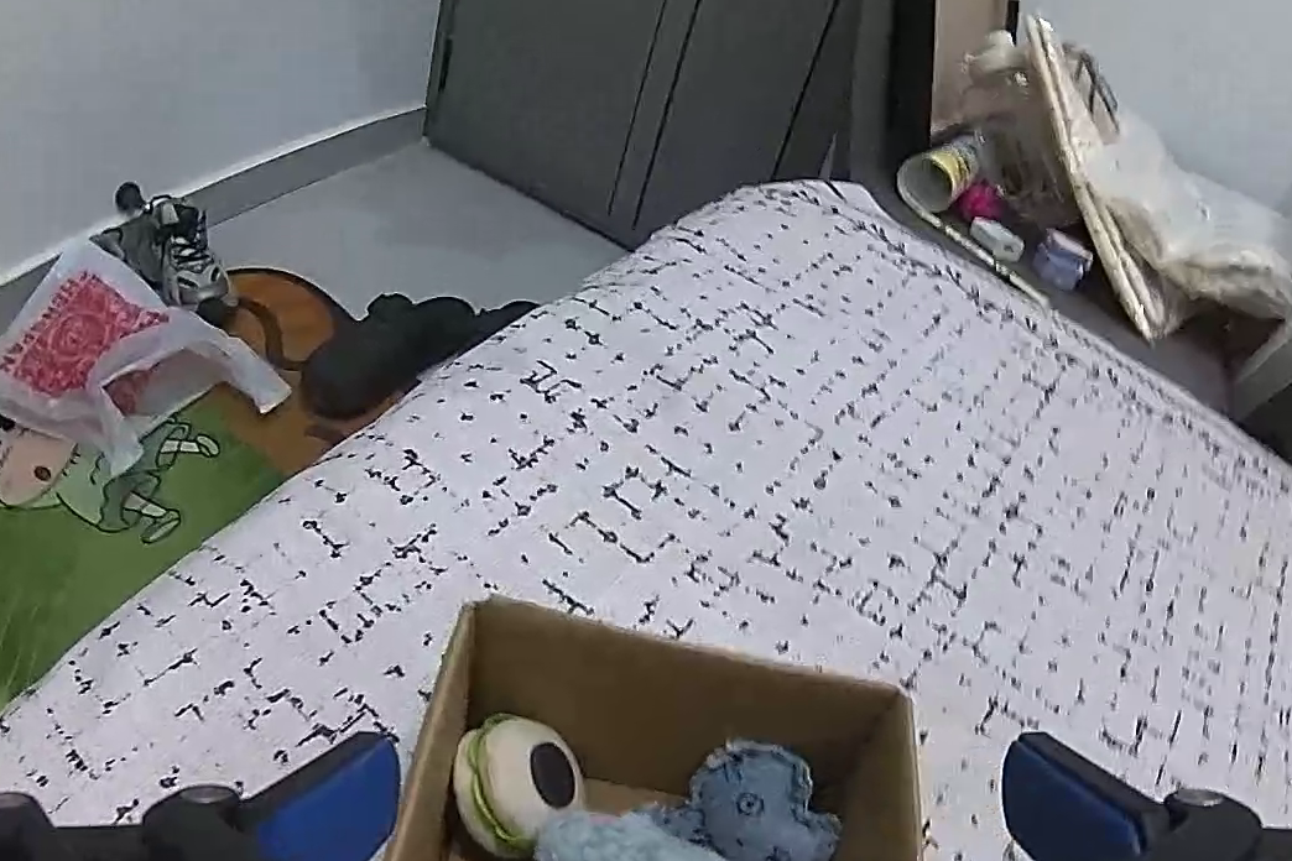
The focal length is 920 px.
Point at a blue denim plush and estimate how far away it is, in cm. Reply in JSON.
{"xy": [757, 809], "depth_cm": 33.3}
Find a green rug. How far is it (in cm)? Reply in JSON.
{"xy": [10, 548], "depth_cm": 82.9}
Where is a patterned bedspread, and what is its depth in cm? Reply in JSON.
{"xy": [838, 464], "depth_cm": 53.2}
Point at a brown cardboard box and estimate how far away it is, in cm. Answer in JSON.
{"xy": [844, 699], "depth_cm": 31.8}
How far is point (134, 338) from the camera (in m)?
0.939
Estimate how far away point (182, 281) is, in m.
1.088
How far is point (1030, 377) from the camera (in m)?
0.666
